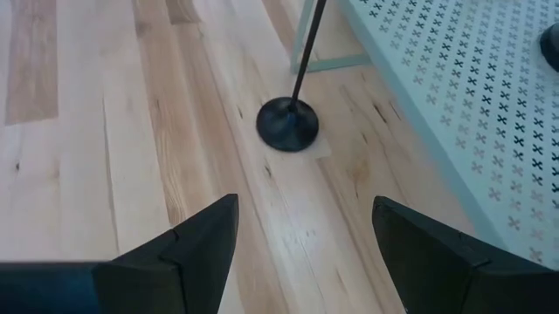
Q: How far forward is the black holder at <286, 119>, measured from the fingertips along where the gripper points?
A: 19.1cm
